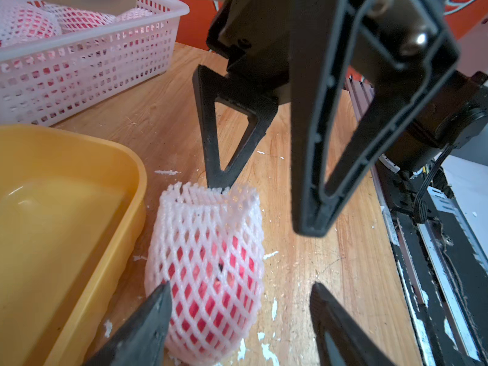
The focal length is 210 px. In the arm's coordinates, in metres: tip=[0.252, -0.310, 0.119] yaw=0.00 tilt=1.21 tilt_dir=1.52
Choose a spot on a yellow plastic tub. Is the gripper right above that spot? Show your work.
Yellow plastic tub: at (45, 211)
Where the gripper would land: (236, 303)
Gap right in the picture: about -0.181 m
Gap up in the picture: about 0.084 m
Picture right, in the arm's axes = (cos(yaw), sin(yaw)) = (cos(0.00), sin(0.00)) = (1.000, 0.000)
Picture up, in the arm's axes = (-sin(yaw), cos(yaw)) = (0.000, 1.000)
Move = gap right * picture right + gap up * picture up = -0.181 * (1.000, 0.000) + 0.084 * (0.000, 1.000) = (-0.181, 0.084) m
Target = tip + move = (0.252, -0.310) + (-0.181, 0.084) = (0.071, -0.226) m
Distance to move = sqrt((-0.181)^2 + 0.084^2) = 0.200 m
Lined up (within 0.02 m)? 0.200 >= 0.02, so no
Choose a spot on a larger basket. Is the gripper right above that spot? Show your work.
Larger basket: at (37, 81)
Where the gripper would land: (236, 303)
Gap right in the picture: about -0.226 m
Gap up in the picture: about 0.199 m
Picture right, in the arm's axes = (cos(yaw), sin(yaw)) = (cos(0.00), sin(0.00)) = (1.000, 0.000)
Picture up, in the arm's axes = (-sin(yaw), cos(yaw)) = (0.000, 1.000)
Move = gap right * picture right + gap up * picture up = -0.226 * (1.000, 0.000) + 0.199 * (0.000, 1.000) = (-0.226, 0.199) m
Target = tip + move = (0.252, -0.310) + (-0.226, 0.199) = (0.026, -0.111) m
Distance to move = sqrt((-0.226)^2 + 0.199^2) = 0.301 m
Lined up (within 0.02 m)? 0.301 >= 0.02, so no
